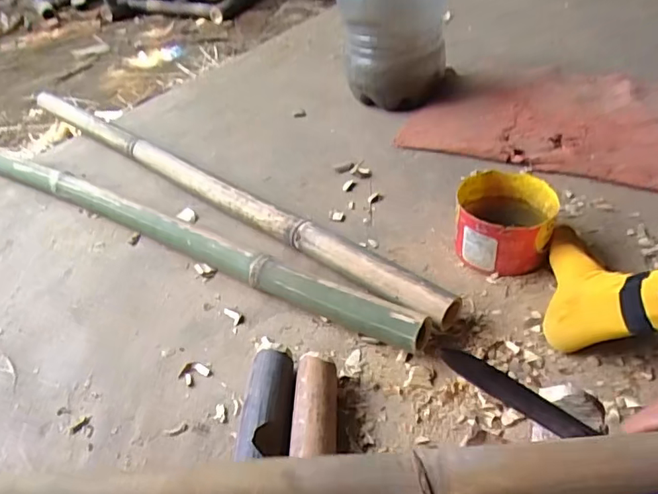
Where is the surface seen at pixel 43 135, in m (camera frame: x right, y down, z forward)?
(-0.958, -0.374, 1.751)

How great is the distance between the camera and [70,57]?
242.2cm

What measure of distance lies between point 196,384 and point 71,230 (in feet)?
1.614

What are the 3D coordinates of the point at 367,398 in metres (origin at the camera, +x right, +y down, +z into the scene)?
(0.049, 0.193, 0.663)

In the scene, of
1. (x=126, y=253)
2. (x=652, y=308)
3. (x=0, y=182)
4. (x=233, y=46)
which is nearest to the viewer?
(x=652, y=308)

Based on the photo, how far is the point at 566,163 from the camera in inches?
36.30

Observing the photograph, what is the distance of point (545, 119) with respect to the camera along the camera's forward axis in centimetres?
101.5

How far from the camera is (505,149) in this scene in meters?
0.963

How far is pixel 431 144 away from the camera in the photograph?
104.3cm

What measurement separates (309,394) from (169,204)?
588 millimetres

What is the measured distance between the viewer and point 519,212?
82.4 cm

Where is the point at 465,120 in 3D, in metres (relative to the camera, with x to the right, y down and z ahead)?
(0.277, -0.257, 1.058)

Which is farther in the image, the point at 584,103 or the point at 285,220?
the point at 584,103

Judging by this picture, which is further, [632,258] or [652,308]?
[632,258]

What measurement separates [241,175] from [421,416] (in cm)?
64.9

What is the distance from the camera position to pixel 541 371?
65.7 centimetres

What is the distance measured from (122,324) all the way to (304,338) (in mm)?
290

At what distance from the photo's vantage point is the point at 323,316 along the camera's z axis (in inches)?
29.55

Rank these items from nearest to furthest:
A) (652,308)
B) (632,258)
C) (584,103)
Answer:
(652,308), (632,258), (584,103)

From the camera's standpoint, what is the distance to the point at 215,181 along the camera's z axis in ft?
3.198

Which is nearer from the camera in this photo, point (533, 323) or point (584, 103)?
point (533, 323)

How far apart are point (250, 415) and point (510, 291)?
0.405 m

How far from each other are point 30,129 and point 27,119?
0.112m
